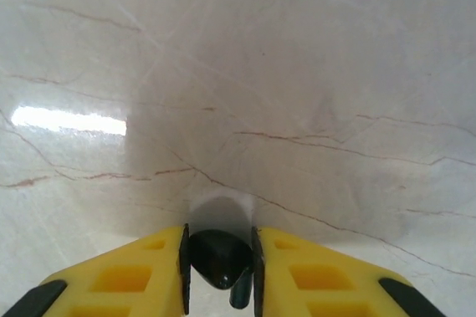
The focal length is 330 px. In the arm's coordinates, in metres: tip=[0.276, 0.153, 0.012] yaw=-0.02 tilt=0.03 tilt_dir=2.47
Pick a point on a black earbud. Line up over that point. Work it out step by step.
Black earbud: at (217, 256)
Spot straight below the gripper: (220, 244)
Offset right in the image ~ 0.000 m
Offset up in the image ~ 0.001 m
Image right, in the arm's axes = (cos(yaw), sin(yaw)) = (cos(-0.02), sin(-0.02)) = (1.000, -0.020)
Image up, in the arm's axes = (-sin(yaw), cos(yaw)) = (0.020, 1.000)
Move = offset right * image right + offset up * image up = 0.000 * (1.000, -0.020) + 0.001 * (0.020, 1.000) = (0.000, 0.001) m
Target = tip + move = (0.276, 0.153) + (0.000, 0.001) = (0.276, 0.154) m
Length of the move = sqrt(0.000**2 + 0.001**2) = 0.001 m
Lined up to begin with (within 0.02 m)? 0.001 < 0.02, so yes
